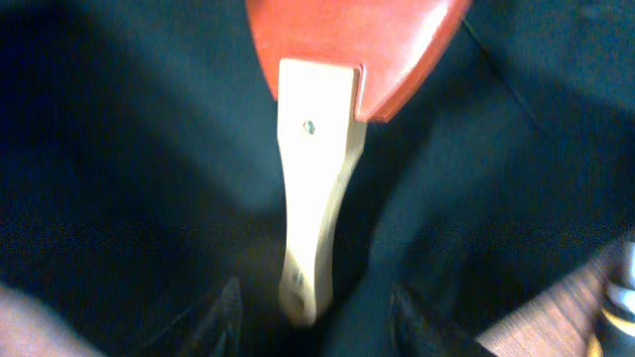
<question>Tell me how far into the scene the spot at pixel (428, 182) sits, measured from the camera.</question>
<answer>0.170 meters</answer>
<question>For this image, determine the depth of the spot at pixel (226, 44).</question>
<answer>0.149 meters</answer>
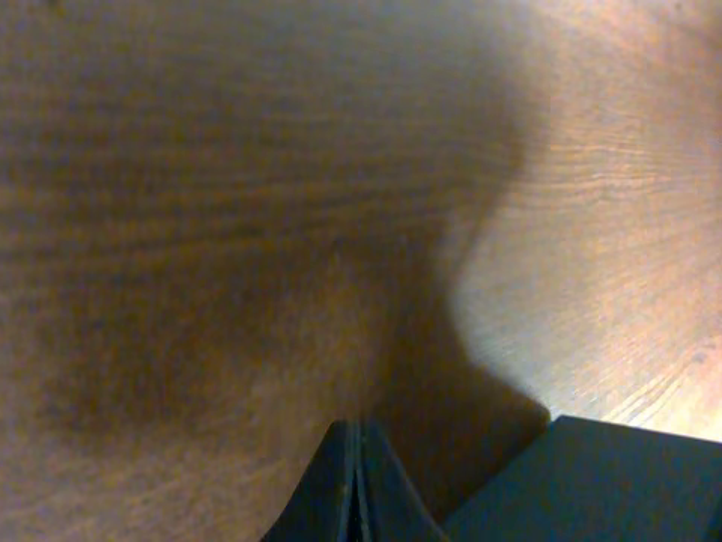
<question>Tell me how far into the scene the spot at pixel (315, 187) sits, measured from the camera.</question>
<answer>0.156 meters</answer>
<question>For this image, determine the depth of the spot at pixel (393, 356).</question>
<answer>0.179 meters</answer>
